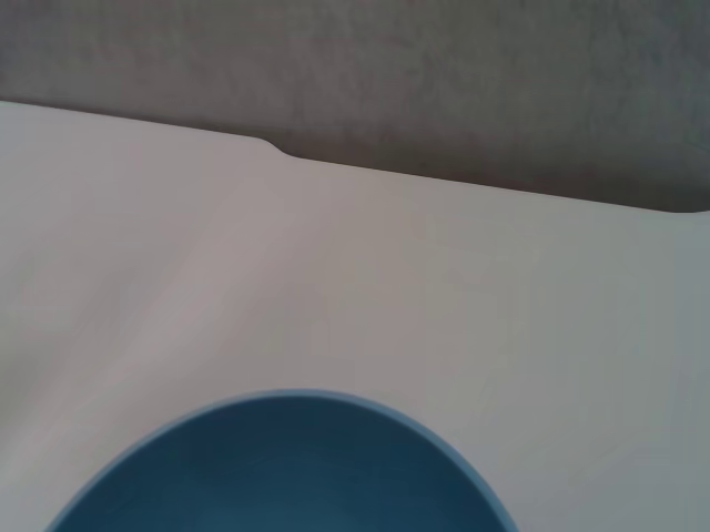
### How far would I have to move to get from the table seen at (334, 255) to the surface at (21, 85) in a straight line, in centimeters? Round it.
46 cm

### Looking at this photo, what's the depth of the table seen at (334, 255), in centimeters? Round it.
46 cm

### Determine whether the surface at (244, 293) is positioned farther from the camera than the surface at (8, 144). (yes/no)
no

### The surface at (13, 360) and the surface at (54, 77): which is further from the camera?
the surface at (54, 77)

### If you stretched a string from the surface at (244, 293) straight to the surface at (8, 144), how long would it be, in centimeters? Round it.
35 cm

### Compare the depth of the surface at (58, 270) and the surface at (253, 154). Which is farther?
the surface at (253, 154)

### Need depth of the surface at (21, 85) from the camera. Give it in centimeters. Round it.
71 cm

